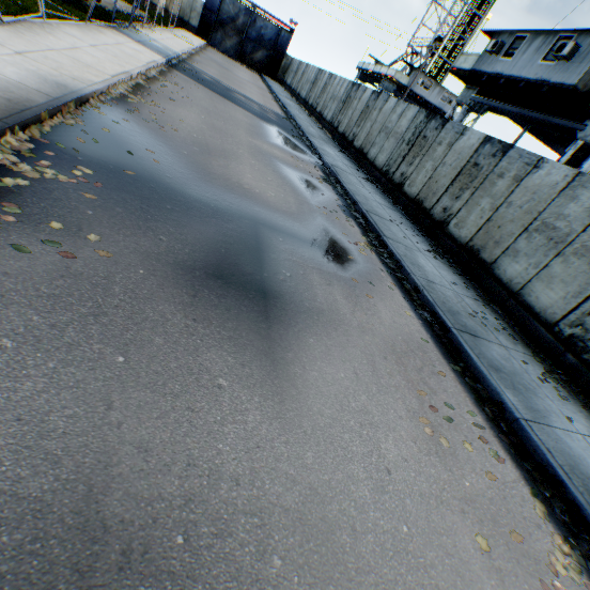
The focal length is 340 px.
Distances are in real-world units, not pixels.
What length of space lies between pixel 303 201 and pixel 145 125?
4156mm

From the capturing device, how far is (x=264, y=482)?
262cm

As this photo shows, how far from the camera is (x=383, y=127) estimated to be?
57.7 feet

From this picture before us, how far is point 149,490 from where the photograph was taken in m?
2.18

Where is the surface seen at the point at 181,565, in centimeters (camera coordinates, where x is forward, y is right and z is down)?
(197, -68, 160)

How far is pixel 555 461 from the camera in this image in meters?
4.60

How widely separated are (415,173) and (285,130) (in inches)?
284

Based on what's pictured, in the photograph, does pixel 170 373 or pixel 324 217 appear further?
pixel 324 217

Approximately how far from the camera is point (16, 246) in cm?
320

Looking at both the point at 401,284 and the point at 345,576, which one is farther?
the point at 401,284

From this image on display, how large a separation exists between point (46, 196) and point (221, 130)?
8061 mm

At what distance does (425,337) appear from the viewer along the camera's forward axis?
6162 mm

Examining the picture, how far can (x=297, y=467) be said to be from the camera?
2.87m

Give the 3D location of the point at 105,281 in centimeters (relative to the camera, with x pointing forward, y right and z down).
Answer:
(342, -196, -14)

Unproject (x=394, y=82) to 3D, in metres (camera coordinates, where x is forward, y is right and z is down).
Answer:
(37.81, 10.67, -22.88)

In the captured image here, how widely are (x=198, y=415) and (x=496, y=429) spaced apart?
14.0 ft

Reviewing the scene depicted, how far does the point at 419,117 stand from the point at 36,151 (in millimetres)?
14739

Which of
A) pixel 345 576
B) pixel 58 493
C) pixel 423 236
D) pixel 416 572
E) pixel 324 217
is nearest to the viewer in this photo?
pixel 58 493

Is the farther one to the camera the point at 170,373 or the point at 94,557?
the point at 170,373

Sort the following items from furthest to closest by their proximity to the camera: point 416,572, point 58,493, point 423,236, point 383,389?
point 423,236
point 383,389
point 416,572
point 58,493

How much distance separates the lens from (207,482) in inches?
94.8

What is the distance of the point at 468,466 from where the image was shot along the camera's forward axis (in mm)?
3981

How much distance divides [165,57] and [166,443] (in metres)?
19.5
